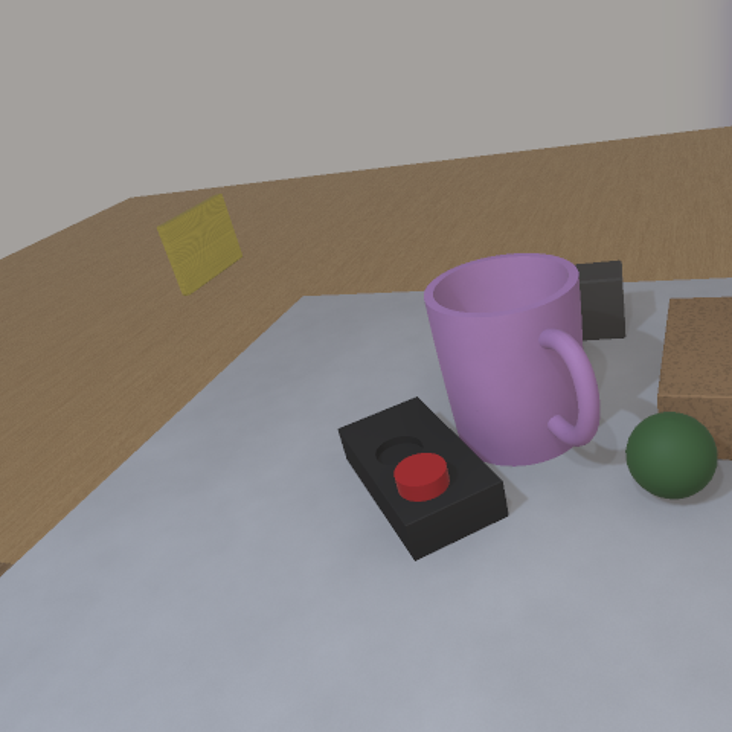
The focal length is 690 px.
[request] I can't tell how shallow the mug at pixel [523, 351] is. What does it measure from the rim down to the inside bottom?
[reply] Around 8.2 cm.
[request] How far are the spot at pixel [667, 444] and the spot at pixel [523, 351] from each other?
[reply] Around 7.6 cm.
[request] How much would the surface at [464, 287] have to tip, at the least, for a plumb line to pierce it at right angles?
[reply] Around 89°.
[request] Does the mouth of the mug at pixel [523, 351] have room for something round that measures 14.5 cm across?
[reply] No.
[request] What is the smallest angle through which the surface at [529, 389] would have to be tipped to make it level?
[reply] Around 87°.
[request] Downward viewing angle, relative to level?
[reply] Around 27°.
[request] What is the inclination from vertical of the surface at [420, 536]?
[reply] Around 0°.
